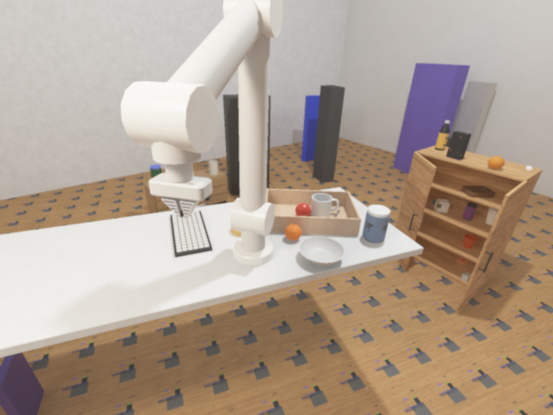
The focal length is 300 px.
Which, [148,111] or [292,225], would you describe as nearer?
[148,111]

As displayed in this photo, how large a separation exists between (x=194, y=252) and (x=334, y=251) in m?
0.495

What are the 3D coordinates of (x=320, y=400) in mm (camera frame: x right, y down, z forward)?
(199, 879, 1338)

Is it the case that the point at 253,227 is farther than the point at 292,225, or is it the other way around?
the point at 292,225

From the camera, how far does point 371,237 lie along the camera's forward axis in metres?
1.122

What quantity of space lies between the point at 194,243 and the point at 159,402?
0.808m

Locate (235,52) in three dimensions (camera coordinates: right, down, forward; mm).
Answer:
(-82, -311, 604)

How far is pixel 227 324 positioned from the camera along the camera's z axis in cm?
170.1

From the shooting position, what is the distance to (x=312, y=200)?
50.23 inches

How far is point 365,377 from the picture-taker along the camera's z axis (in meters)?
1.442

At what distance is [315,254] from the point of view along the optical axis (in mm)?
1052

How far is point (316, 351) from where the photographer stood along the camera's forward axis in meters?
1.560

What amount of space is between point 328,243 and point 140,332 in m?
1.229

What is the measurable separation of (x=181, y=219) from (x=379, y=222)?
782mm

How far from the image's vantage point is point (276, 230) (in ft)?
3.870

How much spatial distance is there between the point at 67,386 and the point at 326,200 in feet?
4.834

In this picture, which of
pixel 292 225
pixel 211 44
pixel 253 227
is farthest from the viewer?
pixel 292 225

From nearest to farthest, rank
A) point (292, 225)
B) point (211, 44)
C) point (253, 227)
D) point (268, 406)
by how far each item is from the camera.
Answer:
point (211, 44), point (253, 227), point (292, 225), point (268, 406)

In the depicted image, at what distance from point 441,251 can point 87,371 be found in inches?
97.32

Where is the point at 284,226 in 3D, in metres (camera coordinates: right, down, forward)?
(0.032, 0.076, 1.169)

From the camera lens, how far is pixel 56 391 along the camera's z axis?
1.343m

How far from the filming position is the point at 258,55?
29.68 inches

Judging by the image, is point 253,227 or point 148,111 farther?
point 253,227
